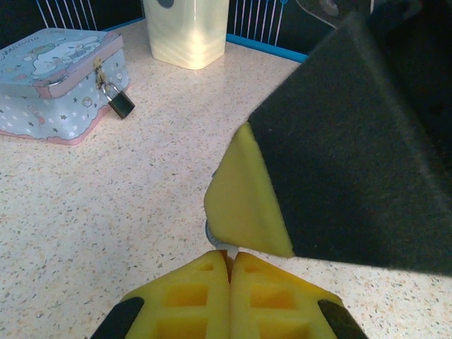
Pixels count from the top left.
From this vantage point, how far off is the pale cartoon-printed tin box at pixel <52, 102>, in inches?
~11.7 in

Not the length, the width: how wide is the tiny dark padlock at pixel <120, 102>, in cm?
~2.8 cm

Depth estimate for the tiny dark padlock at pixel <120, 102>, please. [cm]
~38.0 cm

